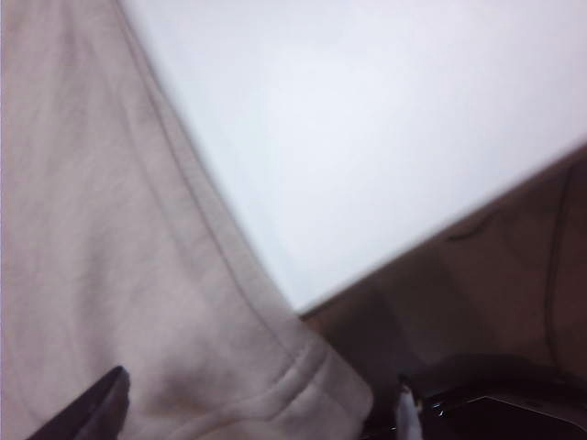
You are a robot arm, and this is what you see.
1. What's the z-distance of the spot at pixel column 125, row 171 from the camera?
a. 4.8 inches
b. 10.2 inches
a.
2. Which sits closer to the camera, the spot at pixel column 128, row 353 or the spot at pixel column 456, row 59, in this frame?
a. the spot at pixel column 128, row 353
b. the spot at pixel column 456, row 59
b.
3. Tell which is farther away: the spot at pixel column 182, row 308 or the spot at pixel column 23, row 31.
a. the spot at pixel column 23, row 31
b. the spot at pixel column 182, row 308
a.
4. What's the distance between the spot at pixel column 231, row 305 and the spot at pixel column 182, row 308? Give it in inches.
0.7 inches
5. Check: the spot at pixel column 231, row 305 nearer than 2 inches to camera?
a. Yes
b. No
b.
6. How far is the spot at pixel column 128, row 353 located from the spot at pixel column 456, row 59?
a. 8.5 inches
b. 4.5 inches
b.
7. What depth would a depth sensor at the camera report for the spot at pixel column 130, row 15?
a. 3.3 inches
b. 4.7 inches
b.
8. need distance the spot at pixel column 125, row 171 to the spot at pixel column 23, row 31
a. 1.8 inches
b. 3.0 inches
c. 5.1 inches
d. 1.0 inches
b.
